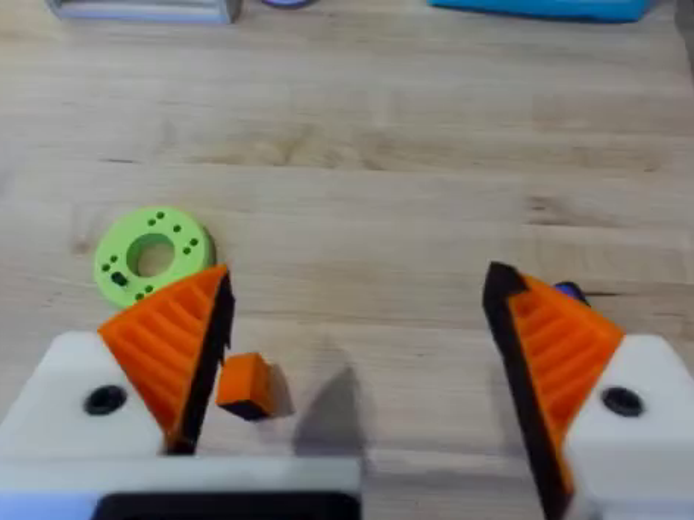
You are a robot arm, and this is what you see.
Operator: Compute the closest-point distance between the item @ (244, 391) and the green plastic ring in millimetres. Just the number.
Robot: 85
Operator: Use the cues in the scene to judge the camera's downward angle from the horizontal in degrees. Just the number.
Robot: 67
